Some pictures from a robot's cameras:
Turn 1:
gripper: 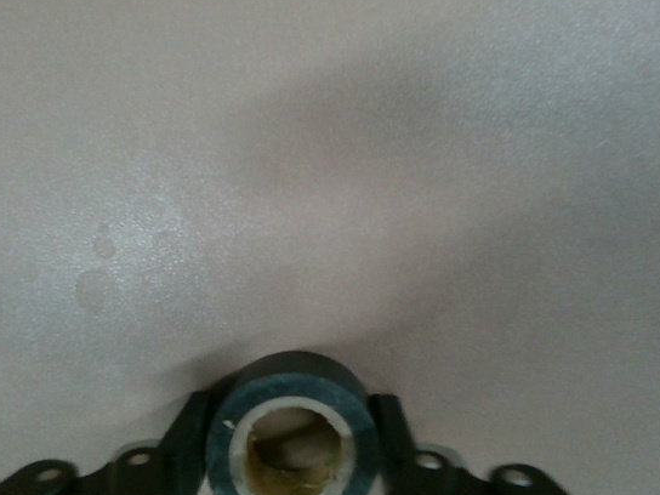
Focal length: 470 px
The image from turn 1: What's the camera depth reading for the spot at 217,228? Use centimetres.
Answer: Somewhere near 14.2 centimetres.
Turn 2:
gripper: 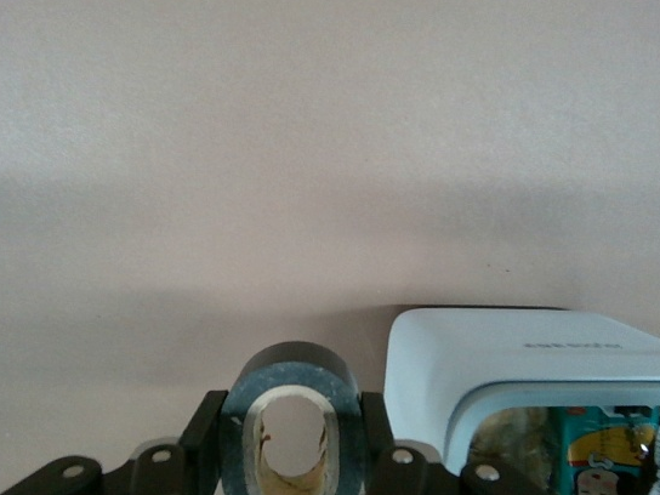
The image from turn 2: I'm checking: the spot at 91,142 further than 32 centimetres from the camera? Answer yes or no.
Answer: No
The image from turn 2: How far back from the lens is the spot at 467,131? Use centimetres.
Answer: About 27.5 centimetres from the camera.
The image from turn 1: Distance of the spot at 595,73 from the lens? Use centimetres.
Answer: I'd say 13.6 centimetres.
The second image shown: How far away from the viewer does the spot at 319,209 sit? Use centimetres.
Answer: It's 27.3 centimetres away.
